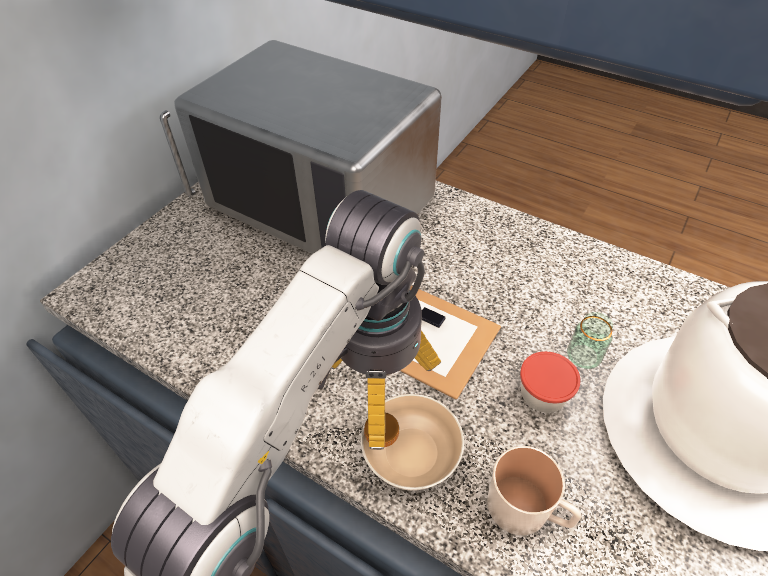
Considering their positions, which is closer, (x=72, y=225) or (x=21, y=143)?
(x=21, y=143)

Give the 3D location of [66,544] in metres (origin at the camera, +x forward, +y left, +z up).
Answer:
(1.665, 0.937, -0.757)

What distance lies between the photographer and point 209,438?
0.38 meters

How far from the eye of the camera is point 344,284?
0.42m

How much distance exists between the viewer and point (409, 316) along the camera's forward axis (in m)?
0.54

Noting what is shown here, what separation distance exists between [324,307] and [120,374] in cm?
90.5

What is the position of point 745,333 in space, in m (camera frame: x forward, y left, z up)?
(0.781, -0.500, -0.063)

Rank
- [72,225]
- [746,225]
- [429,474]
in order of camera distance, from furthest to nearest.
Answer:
[746,225] → [72,225] → [429,474]

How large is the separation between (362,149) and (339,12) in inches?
37.66

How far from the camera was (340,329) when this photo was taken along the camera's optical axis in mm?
436

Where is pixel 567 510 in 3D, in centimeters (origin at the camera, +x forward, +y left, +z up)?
(90.5, -29.5, -35.7)

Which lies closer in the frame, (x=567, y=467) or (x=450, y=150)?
(x=567, y=467)

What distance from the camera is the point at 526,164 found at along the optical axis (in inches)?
120.16

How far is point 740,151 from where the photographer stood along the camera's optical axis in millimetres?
3109

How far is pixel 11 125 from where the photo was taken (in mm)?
1064

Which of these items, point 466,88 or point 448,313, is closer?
point 448,313

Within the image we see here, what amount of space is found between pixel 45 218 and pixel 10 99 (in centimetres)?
25.5

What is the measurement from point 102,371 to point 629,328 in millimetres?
1086

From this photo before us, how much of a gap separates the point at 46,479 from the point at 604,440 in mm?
1399

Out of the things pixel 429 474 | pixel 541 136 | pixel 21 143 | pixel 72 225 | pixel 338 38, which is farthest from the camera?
pixel 541 136

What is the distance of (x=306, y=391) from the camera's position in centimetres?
42.9

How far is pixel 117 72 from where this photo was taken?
1209 mm

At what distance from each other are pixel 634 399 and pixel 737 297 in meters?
0.27
